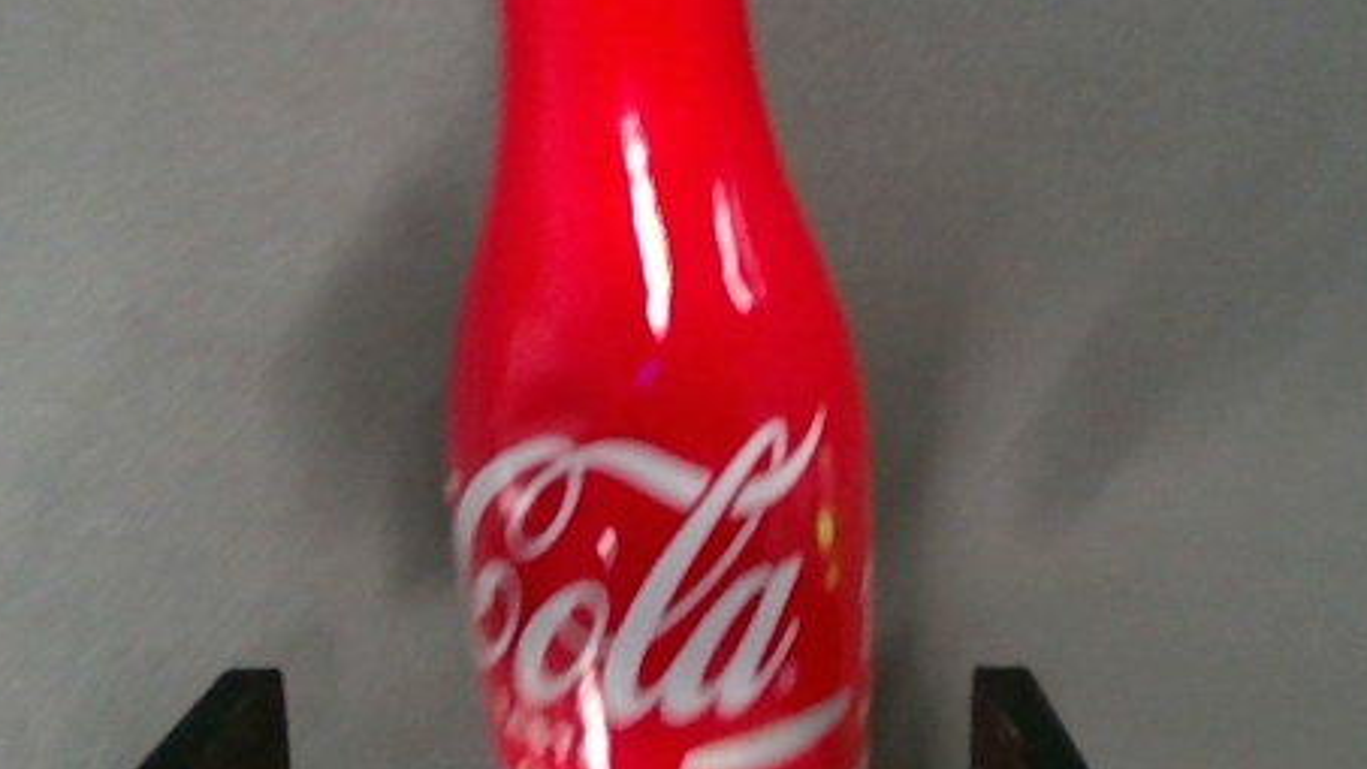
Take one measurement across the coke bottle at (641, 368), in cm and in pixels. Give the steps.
Physical span ≈ 4.1 cm
Edges: (454, 372), (855, 364)
Span in pixels = √((855 - 454)² + (372 - 364)²) = 401 px
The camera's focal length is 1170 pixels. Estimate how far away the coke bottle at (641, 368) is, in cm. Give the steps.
Distance = focal length × physical span / span in pixels = 1170 × 4.1 / 401 = 12.0 cm
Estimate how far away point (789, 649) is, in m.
0.116
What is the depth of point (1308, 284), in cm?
17.2
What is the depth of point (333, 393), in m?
0.159
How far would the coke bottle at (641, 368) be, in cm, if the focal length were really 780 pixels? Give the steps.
Distance = focal length × physical span / span in pixels = 780 × 4.1 / 401 = 8.0 cm
